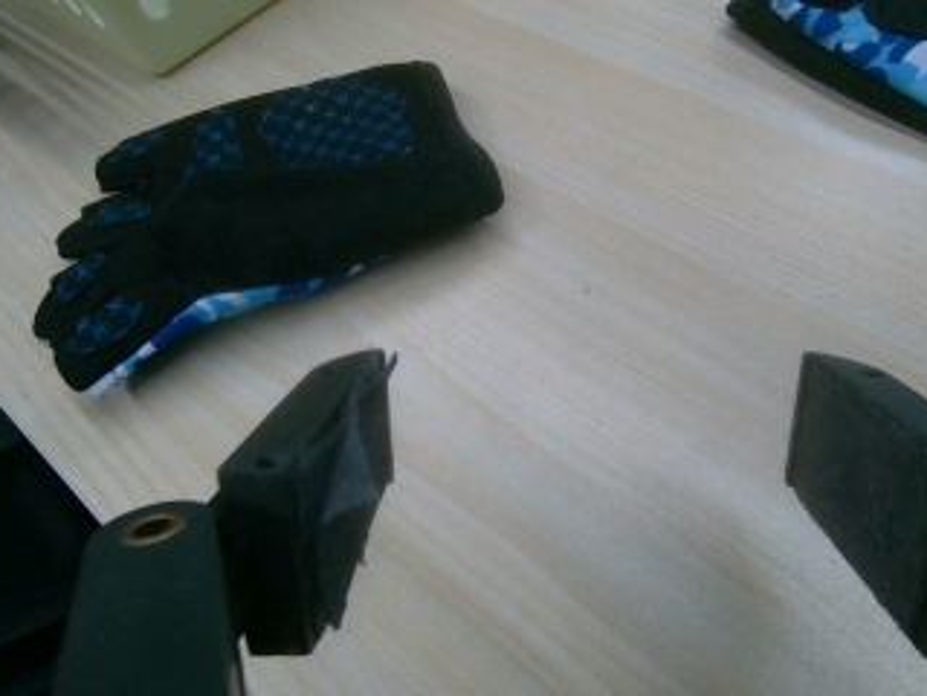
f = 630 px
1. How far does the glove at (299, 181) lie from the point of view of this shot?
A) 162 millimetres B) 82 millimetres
A
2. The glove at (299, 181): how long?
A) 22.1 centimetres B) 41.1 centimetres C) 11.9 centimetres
C
